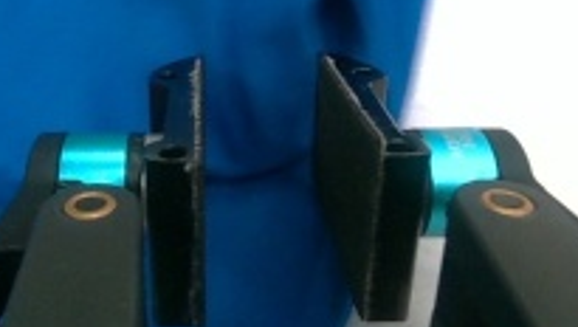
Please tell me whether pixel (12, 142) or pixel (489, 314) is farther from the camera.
Pixel (12, 142).
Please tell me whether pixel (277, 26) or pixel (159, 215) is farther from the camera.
Pixel (277, 26).
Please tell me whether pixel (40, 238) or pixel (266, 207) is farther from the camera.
Pixel (266, 207).
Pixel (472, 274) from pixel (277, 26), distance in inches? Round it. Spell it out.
Three inches.
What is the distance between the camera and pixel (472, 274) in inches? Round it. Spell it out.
Three inches.
